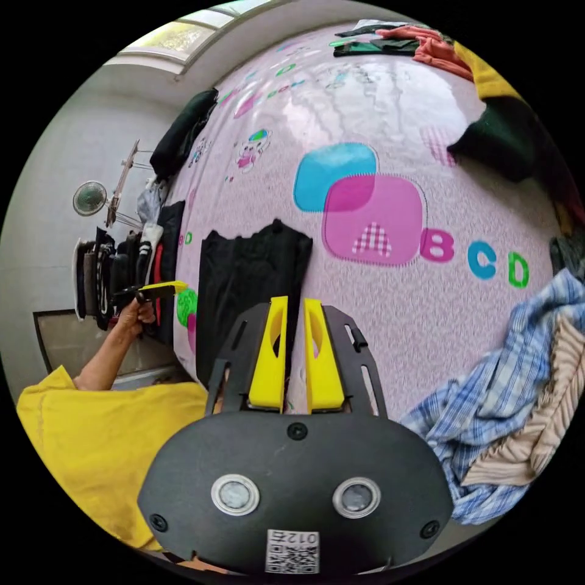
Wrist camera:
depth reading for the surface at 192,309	428 mm
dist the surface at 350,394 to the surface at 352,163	269 mm
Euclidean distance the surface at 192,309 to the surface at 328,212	419 mm
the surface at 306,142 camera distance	228 mm
